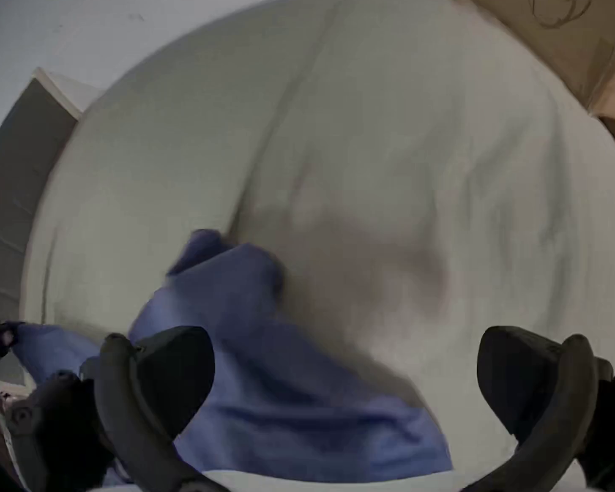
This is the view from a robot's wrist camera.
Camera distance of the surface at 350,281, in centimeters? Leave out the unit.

14.3

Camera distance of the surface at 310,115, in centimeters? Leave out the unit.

19.6

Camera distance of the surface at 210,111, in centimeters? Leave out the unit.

24.6

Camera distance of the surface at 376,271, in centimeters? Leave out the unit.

14.0

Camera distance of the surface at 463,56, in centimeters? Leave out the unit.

17.7

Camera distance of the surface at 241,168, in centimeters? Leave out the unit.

19.7

